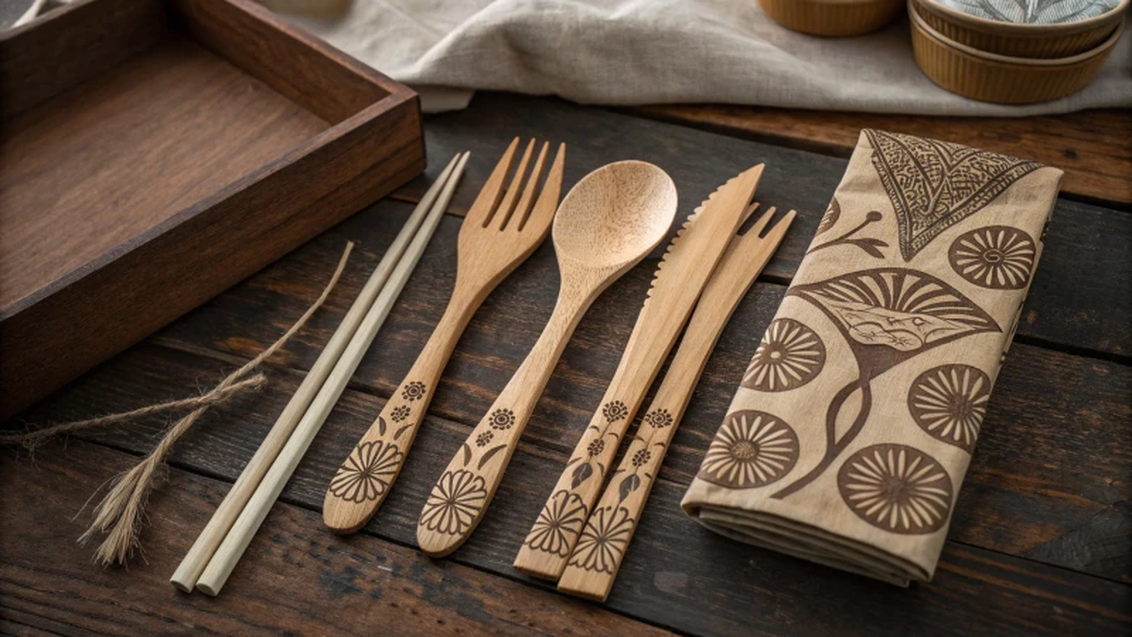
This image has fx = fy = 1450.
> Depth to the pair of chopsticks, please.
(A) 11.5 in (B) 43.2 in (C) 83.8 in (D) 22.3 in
(D) 22.3 in
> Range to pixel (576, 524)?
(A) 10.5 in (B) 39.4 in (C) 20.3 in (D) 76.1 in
(C) 20.3 in
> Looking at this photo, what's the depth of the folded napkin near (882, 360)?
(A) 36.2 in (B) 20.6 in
(B) 20.6 in
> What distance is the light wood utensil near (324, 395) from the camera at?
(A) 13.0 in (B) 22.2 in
(B) 22.2 in
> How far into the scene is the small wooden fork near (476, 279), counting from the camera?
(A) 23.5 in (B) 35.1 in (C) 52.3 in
(A) 23.5 in
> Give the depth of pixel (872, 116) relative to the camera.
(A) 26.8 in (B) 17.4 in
(A) 26.8 in
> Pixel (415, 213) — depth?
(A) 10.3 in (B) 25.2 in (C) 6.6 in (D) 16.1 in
(B) 25.2 in
